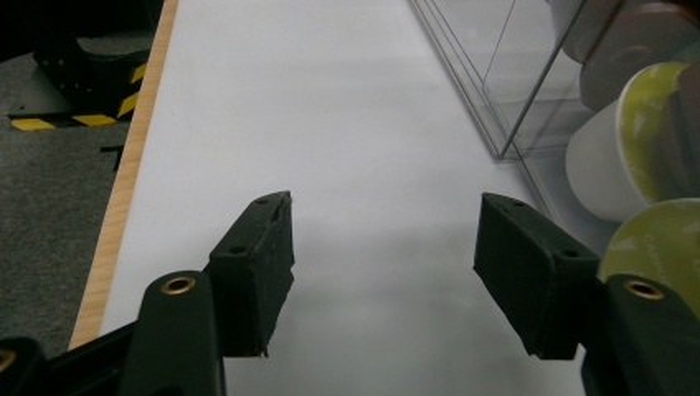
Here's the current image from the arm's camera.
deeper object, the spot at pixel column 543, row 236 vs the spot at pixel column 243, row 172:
The spot at pixel column 243, row 172
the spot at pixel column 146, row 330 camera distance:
2.4 inches
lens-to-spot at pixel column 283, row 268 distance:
4.3 inches
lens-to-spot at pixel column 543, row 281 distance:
3.4 inches
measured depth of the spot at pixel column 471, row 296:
7.0 inches
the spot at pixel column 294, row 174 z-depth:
8.4 inches
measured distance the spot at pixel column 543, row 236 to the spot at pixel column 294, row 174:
5.8 inches
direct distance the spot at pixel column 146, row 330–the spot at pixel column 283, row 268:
2.0 inches
